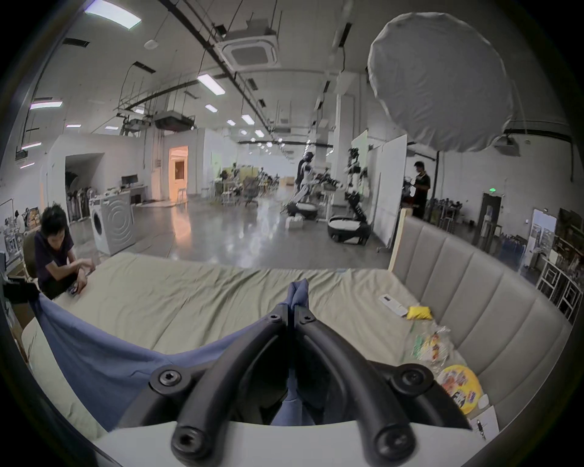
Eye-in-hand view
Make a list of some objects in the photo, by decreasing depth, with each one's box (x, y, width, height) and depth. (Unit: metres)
- ceiling air conditioner: [153, 110, 41, 22], 4.413 m
- yellow packet: [406, 306, 26, 14], 0.563 m

